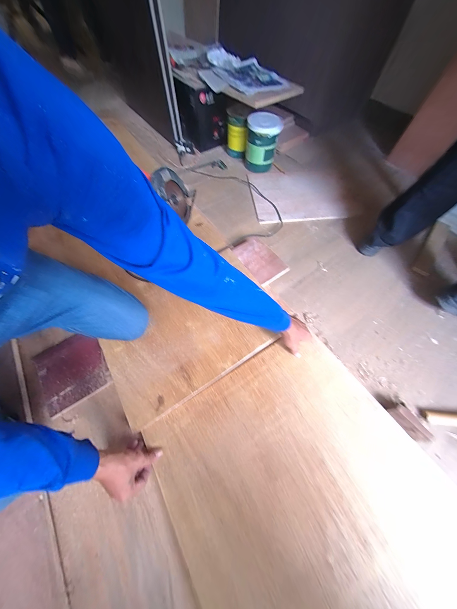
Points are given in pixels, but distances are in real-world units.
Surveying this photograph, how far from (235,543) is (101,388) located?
0.485 metres

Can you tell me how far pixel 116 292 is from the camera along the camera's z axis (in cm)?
52.1

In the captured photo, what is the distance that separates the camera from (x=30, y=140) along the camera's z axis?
5.20 inches

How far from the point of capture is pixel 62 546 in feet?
1.395

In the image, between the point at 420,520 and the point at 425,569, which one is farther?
the point at 420,520

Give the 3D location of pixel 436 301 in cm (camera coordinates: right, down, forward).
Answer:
(74.8, -1.0, 71.2)

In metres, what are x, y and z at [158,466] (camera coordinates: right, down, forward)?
(-0.169, 0.393, 0.480)

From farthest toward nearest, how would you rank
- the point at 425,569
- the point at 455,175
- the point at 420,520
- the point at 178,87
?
the point at 178,87 → the point at 455,175 → the point at 420,520 → the point at 425,569

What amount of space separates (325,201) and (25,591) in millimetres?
1525

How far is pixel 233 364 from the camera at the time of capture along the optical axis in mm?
576

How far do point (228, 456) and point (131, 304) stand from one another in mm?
463

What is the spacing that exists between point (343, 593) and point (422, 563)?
18.3 cm

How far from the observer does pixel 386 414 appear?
54.2 cm

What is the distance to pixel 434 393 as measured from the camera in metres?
0.608

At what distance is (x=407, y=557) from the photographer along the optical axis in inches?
16.19

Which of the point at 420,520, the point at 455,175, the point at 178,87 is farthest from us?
the point at 178,87

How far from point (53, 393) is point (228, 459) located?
50.9 centimetres

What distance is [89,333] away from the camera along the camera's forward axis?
1.636 feet

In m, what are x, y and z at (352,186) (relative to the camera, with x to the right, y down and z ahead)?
(0.674, -0.645, 1.078)

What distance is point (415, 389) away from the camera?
24.45 inches

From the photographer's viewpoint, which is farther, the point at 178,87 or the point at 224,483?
the point at 178,87

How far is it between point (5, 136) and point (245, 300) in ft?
1.010
